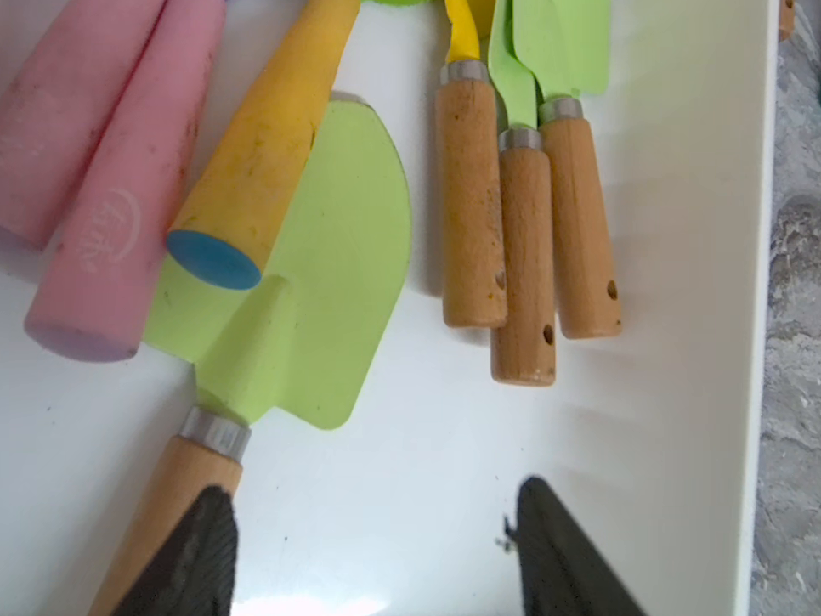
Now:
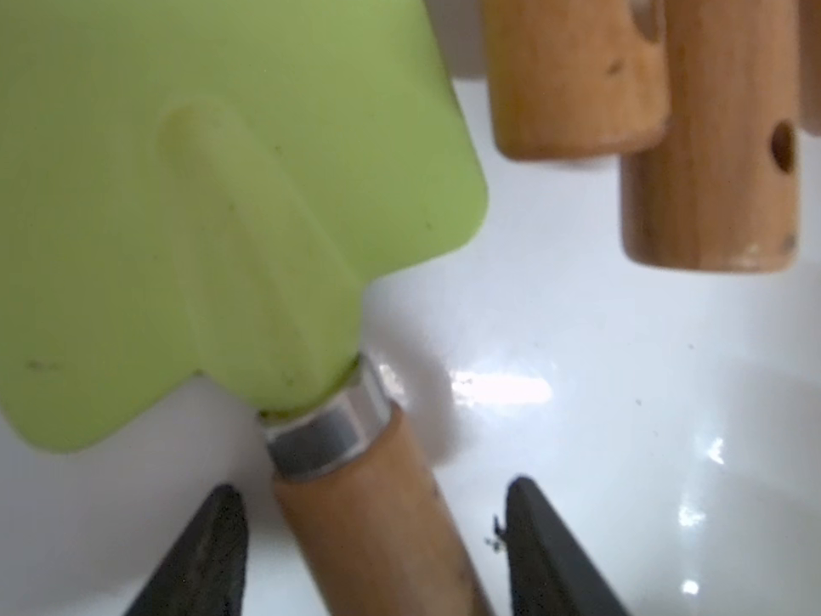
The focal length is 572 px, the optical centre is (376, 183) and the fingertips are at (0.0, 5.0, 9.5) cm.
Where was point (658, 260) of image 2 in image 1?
[504, 376]
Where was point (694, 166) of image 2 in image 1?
[517, 337]
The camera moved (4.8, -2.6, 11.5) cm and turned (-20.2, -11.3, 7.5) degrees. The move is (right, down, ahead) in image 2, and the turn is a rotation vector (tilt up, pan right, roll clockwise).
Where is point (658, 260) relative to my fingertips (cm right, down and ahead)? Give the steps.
Match in image 1: (504, 376)
Lens distortion: small, but non-square pixels can throw off triangulation
Depth by eye ≈ 8.4 cm
Right of the camera = (x - centre x) × depth / focal length = (658 - 376) × 8.4 / 572 = 4.1 cm
Down from the camera = (y - centre y) × depth / focal length = (260 - 183) × 8.4 / 572 = 1.1 cm
Offset = (right, down, depth) - fingertips = (4.1, 1.1, 8.4) - (0.0, 5.0, 9.5) = (4.1, -3.9, -1.1) cm
Is that point where the fingertips would close? no
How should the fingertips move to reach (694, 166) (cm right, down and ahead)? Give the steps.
Match in image 1: (517, 337)
Lens distortion: small, but non-square pixels can throw off triangulation
Depth by eye ≈ 7.8 cm
Right of the camera = (x - centre x) × depth / focal length = (694 - 376) × 7.8 / 572 = 4.3 cm
Down from the camera = (y - centre y) × depth / focal length = (166 - 183) × 7.8 / 572 = -0.2 cm
Offset = (right, down, depth) - fingertips = (4.3, -0.2, 7.8) - (0.0, 5.0, 9.5) = (4.3, -5.2, -1.7) cm
Is that point where the fingertips would close? no
